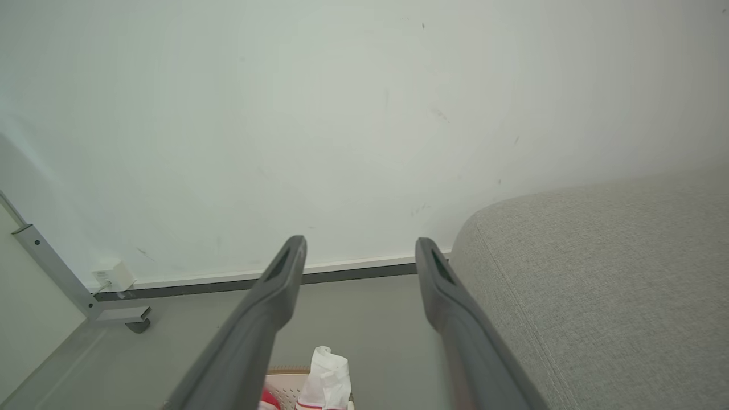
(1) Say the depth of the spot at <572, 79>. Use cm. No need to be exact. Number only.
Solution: 53
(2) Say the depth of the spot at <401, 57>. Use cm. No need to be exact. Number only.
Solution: 53
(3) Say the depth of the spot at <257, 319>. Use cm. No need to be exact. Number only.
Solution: 7
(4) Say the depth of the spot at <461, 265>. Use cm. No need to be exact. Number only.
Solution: 40
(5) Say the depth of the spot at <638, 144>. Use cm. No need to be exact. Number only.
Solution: 58
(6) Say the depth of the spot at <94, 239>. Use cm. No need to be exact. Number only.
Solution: 83
